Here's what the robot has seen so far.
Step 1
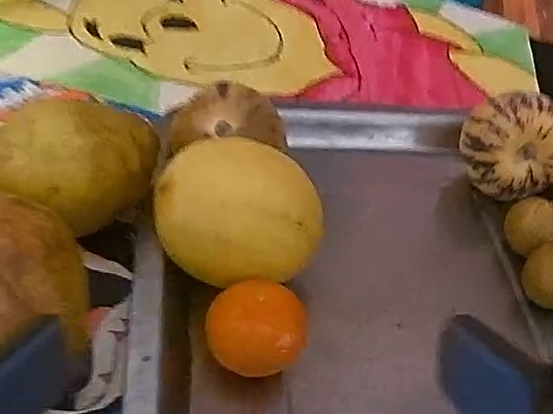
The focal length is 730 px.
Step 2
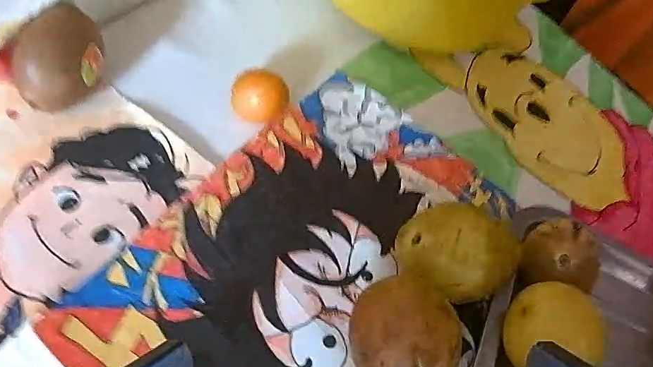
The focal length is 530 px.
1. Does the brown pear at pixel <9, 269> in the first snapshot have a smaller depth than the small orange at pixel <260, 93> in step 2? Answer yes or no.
yes
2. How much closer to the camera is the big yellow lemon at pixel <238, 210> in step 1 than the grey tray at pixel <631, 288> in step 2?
3.6 inches
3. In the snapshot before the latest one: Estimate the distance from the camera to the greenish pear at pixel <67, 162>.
9.8 inches
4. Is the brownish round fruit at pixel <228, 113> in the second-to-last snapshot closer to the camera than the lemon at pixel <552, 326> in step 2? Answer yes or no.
no
